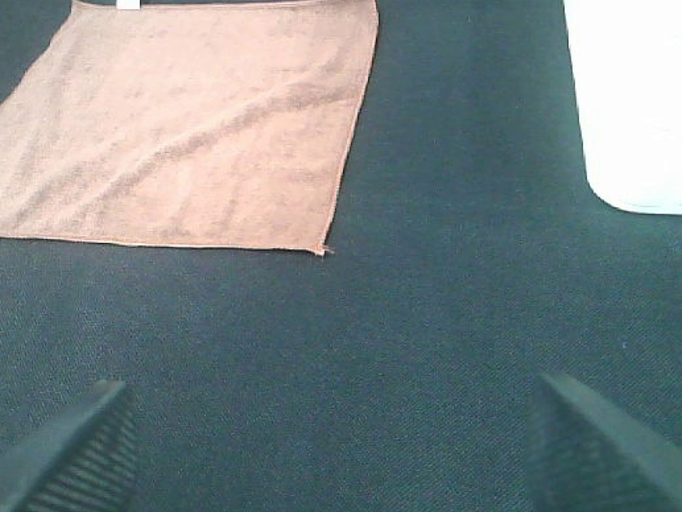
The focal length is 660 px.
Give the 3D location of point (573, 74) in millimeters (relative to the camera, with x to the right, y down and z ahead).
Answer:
(198, -155, 573)

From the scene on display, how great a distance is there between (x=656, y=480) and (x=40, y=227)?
1.625ft

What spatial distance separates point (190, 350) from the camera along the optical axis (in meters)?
0.423

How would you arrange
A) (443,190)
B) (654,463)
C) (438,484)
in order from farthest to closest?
(443,190), (438,484), (654,463)

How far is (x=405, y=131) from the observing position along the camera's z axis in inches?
21.42

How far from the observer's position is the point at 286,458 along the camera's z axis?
14.75 inches

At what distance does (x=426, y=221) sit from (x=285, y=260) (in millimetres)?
107

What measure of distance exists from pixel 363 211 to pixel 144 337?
0.588 feet

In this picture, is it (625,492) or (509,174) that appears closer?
(625,492)

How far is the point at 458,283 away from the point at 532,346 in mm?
64

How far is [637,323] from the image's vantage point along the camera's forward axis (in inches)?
16.47

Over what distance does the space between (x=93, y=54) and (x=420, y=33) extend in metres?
0.315

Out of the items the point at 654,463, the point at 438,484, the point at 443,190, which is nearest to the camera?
the point at 654,463

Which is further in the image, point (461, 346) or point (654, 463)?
point (461, 346)

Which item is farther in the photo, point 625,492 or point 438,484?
point 438,484

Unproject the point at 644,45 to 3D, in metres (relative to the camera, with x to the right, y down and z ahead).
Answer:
(0.169, -0.117, 0.375)

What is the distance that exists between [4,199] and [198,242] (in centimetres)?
16.9

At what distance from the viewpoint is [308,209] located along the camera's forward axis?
0.495 m

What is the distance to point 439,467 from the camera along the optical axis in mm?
367

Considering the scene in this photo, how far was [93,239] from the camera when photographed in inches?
19.17

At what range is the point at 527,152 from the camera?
1.708 feet

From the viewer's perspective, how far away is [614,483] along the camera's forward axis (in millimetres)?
91

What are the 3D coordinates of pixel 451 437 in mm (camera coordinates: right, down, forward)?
(63, 103, 378)
